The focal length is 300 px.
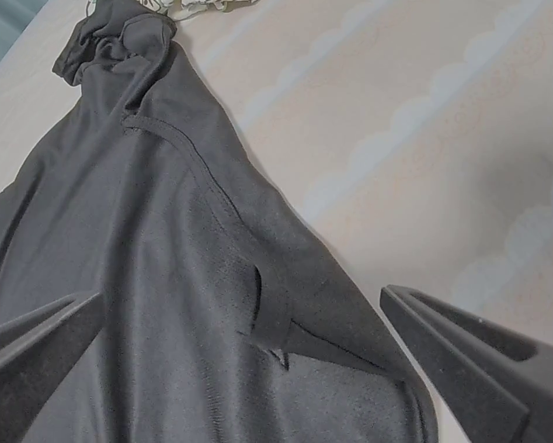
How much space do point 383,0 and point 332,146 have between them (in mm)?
108

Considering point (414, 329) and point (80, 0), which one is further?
point (80, 0)

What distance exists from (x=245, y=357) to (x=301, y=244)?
6.2 cm

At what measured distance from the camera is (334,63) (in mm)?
166

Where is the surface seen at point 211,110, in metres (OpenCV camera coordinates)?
(-0.044, -0.075, 0.195)

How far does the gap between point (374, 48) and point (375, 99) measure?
0.036 m

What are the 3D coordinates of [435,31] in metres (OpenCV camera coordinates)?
(0.094, -0.100, 0.141)

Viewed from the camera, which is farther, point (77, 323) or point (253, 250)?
point (253, 250)

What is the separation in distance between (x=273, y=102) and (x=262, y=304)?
0.117m

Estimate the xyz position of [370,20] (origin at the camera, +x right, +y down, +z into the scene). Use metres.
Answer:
(0.063, -0.121, 0.160)

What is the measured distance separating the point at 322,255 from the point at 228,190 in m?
0.068

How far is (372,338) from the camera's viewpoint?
4.86 inches

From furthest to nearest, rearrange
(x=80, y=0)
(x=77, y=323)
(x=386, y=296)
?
1. (x=80, y=0)
2. (x=386, y=296)
3. (x=77, y=323)

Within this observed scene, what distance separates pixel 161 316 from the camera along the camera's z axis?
0.175m

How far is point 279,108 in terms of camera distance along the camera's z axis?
0.577 feet

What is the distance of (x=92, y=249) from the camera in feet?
0.709

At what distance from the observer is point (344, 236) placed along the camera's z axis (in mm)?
145

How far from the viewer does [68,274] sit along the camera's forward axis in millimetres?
222

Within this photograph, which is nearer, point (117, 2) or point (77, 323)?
point (77, 323)

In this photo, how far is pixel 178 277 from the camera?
17.7 cm

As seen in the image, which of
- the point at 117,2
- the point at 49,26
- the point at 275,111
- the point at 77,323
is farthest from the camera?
the point at 49,26

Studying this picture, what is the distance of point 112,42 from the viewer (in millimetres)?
264

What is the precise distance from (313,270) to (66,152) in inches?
11.27
